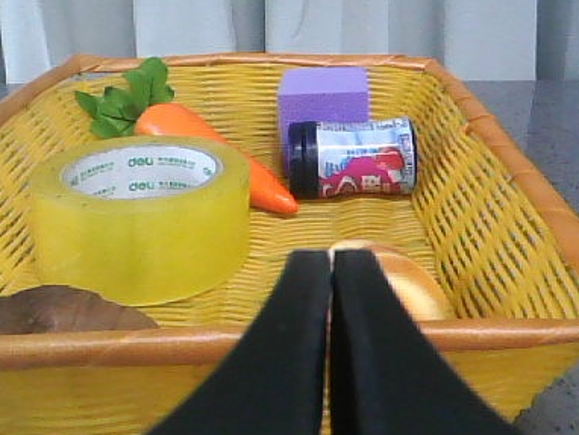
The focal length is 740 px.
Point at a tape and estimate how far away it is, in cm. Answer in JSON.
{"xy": [141, 223], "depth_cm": 34.1}
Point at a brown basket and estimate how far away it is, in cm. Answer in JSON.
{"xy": [535, 291], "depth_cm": 28.5}
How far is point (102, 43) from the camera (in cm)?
76.2
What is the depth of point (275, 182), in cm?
45.1
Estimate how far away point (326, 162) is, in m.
0.448
